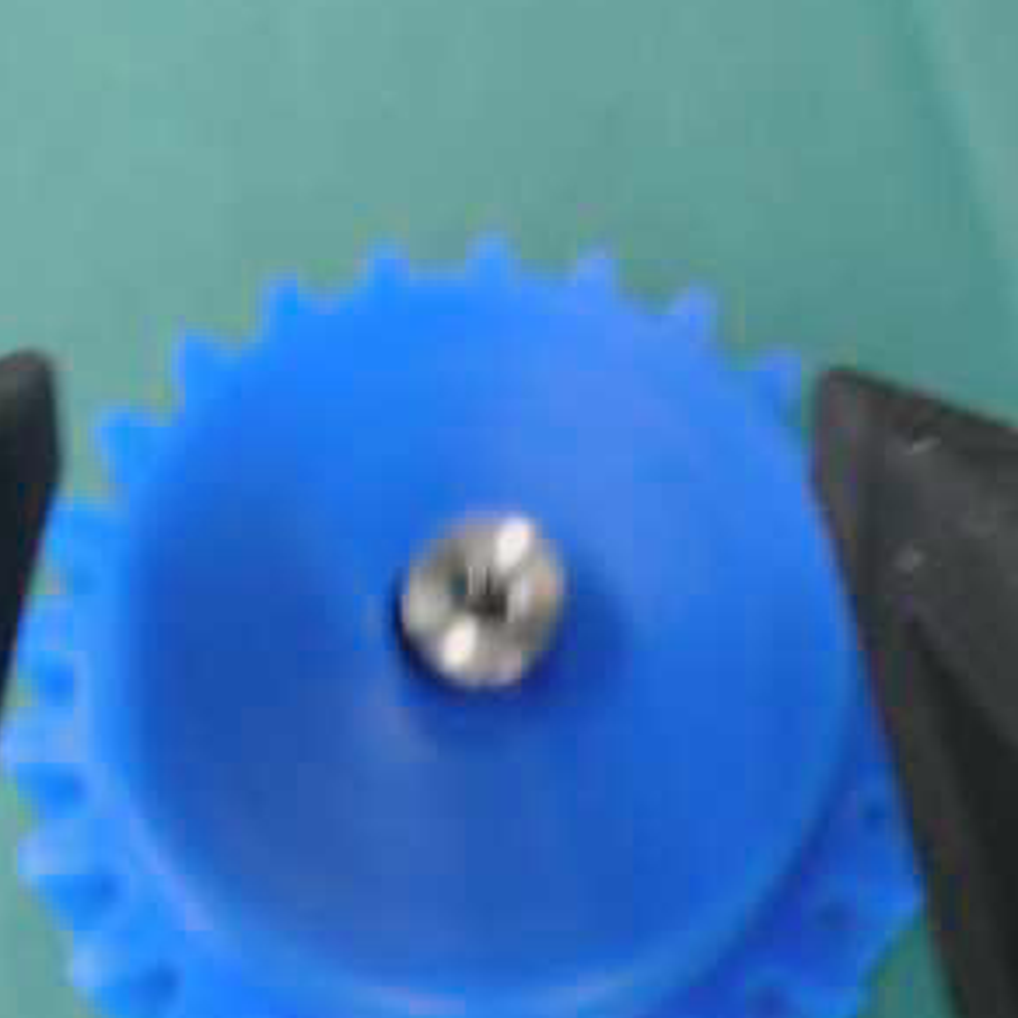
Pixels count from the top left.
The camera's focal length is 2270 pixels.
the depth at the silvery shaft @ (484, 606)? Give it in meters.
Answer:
It's about 0.171 meters away.
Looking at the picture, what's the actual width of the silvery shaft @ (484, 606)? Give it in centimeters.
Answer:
1.2 centimeters, roughly.
